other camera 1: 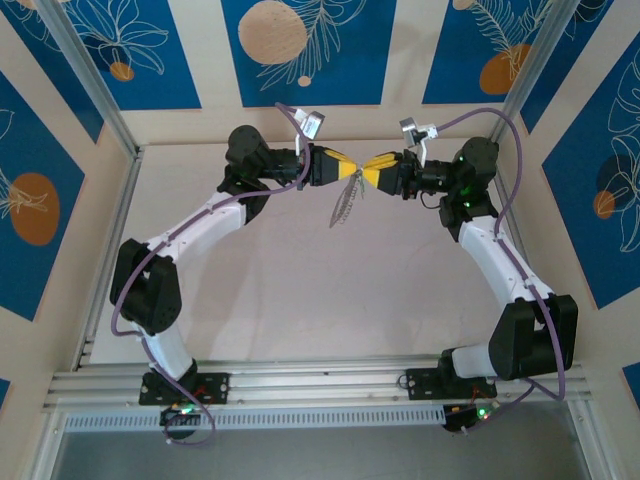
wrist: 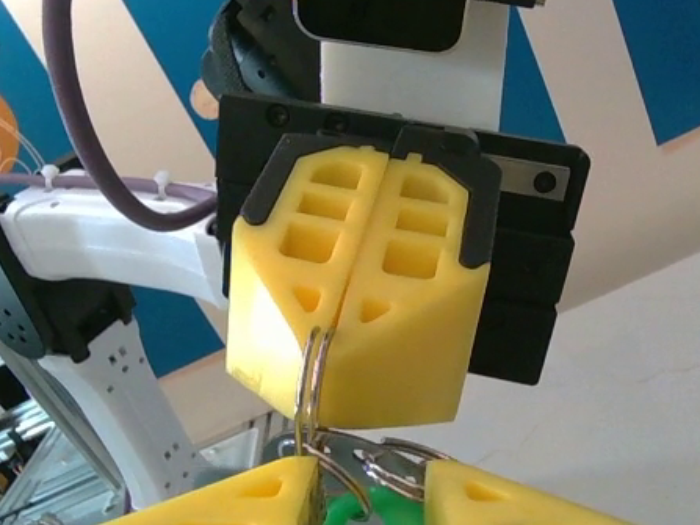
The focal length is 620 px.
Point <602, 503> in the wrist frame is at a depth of 52.4 centimetres.
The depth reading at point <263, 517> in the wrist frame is 7.1 centimetres.
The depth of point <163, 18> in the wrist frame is 72.3 centimetres.
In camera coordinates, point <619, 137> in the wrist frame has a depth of 78.6 centimetres.
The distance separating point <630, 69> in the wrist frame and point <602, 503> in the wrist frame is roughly 52.3 centimetres.
